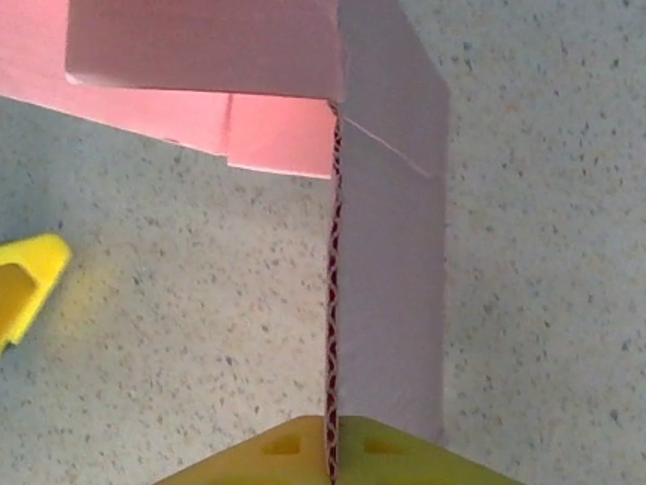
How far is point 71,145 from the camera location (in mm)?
360

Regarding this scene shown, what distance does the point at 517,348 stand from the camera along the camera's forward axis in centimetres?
28.1

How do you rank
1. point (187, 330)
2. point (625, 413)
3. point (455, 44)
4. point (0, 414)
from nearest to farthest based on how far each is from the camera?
1. point (625, 413)
2. point (455, 44)
3. point (187, 330)
4. point (0, 414)

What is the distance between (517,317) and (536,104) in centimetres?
10.5

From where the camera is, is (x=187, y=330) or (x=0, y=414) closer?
(x=187, y=330)

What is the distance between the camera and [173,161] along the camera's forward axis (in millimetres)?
340

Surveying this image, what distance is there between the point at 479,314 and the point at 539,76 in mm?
122

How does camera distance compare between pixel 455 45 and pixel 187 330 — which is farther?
pixel 187 330

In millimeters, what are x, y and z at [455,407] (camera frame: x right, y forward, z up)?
(64, 285, -79)

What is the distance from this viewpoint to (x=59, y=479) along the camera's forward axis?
13.27 inches

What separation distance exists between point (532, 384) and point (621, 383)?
0.039 m

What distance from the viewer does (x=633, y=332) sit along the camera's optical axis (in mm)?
268

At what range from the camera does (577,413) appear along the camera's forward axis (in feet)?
0.889

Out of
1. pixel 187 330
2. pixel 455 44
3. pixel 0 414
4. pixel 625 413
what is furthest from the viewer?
pixel 0 414

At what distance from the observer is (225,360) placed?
319 mm

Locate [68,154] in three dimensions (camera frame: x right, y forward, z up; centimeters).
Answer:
(-15.6, 36.0, 5.4)

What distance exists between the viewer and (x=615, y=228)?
0.275 meters

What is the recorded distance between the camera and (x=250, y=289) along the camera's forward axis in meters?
0.319

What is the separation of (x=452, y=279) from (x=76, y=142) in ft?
0.786

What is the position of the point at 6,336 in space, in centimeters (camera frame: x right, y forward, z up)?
(-12.4, 23.1, -3.7)

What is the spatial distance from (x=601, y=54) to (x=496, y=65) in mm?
50

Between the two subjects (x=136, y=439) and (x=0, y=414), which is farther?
(x=0, y=414)

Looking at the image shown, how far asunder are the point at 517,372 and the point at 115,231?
234 millimetres
